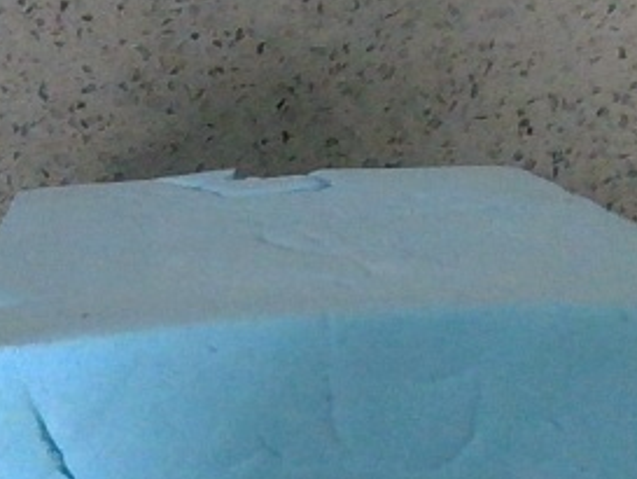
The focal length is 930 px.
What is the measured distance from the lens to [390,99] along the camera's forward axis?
205 mm

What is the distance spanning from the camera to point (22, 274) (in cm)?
7.1

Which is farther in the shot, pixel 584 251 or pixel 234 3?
pixel 234 3

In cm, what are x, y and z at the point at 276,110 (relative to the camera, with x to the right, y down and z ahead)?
(-0.9, -2.6, 19.9)

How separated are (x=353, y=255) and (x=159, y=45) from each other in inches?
5.17

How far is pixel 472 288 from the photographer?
0.065 meters

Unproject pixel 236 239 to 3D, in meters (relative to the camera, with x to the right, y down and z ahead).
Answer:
(-0.007, 0.000, 0.079)

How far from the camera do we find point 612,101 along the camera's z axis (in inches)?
8.51

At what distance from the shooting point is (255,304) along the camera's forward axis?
0.204ft

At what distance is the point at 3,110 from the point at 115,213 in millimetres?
110

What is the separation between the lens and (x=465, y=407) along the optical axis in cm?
6.2

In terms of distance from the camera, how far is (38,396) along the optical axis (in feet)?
0.190

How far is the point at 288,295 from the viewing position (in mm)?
64

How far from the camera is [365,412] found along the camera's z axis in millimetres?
61

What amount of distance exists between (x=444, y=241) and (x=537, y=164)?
141 mm

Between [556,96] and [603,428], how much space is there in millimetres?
158

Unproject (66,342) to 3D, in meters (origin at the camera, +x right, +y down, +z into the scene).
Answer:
(-0.016, 0.006, 0.058)

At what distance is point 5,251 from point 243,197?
26 mm

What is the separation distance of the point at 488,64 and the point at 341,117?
0.111ft
